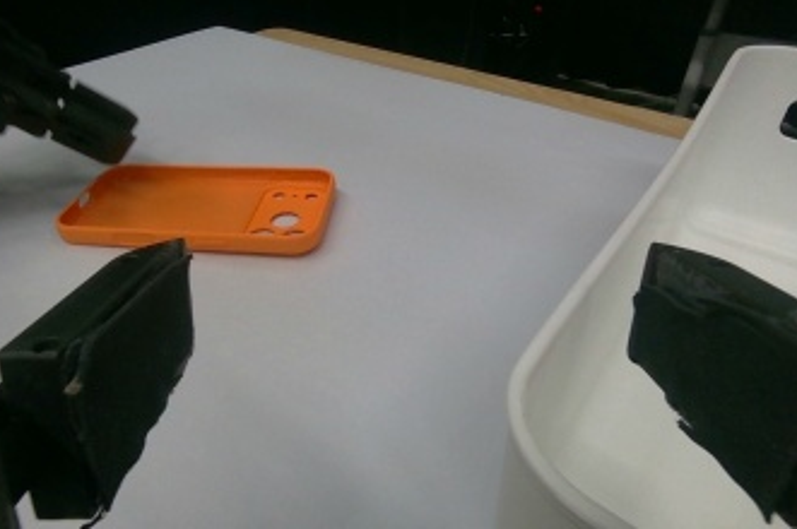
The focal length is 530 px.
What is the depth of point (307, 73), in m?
0.513
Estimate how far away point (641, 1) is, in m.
1.555
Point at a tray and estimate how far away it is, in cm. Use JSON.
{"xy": [620, 253], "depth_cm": 13.3}
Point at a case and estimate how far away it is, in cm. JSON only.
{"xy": [196, 207], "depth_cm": 31.6}
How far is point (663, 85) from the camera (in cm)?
165.4
